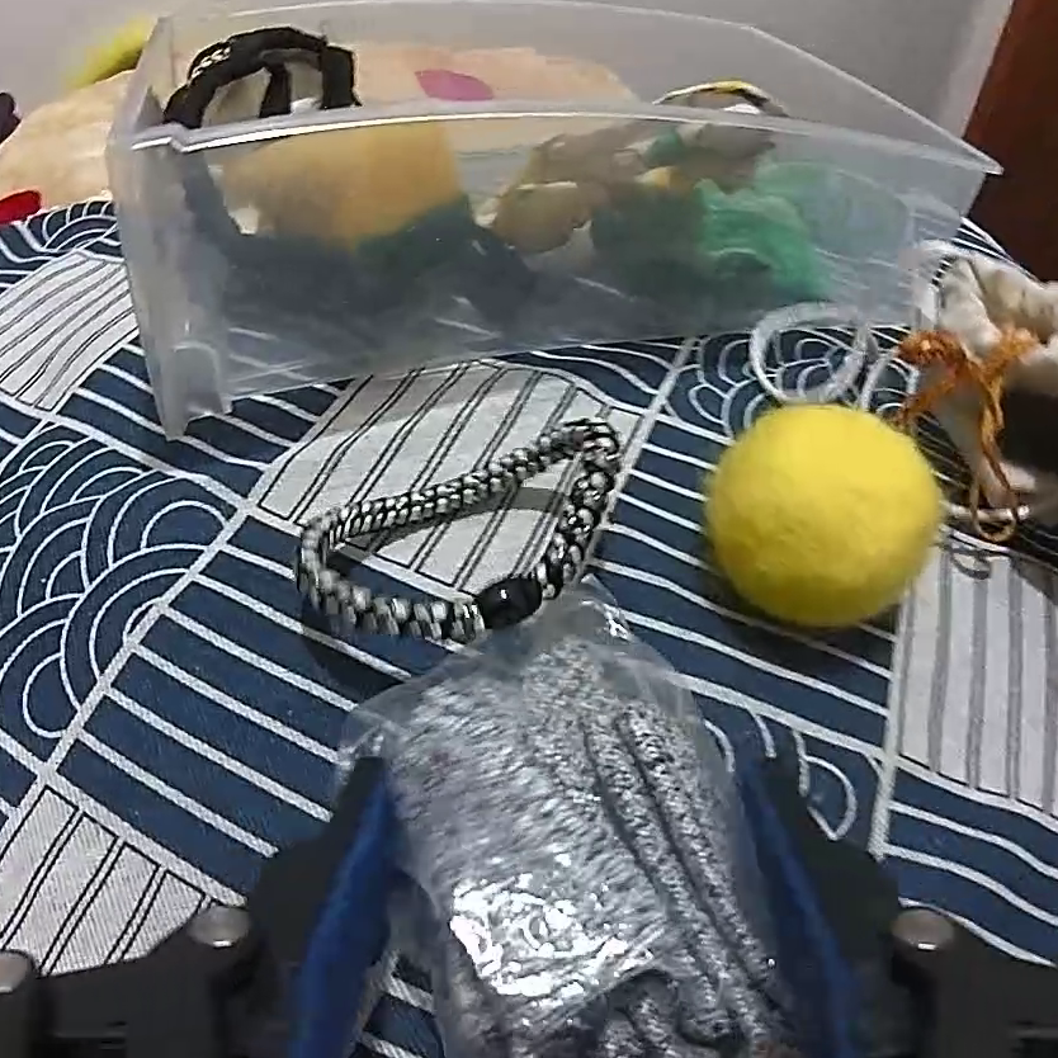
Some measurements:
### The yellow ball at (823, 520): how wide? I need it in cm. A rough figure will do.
4

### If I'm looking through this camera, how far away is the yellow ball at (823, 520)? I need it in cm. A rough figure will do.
14

